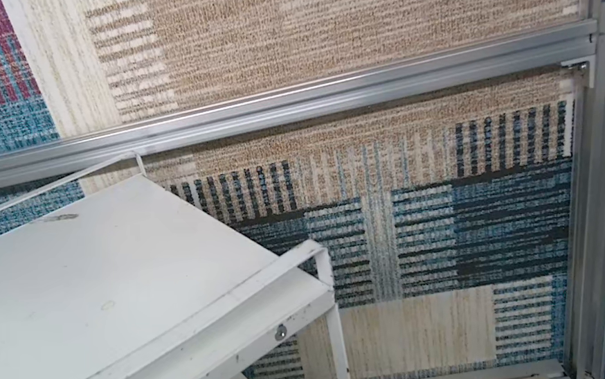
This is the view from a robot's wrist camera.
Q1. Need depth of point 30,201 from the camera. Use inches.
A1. about 21.2 inches

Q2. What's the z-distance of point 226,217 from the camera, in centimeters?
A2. about 56.6 centimeters

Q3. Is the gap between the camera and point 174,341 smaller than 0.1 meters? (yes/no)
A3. no

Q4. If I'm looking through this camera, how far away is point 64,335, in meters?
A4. about 0.253 meters

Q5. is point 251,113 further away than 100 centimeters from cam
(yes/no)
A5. no

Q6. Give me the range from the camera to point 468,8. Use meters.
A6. about 0.486 meters

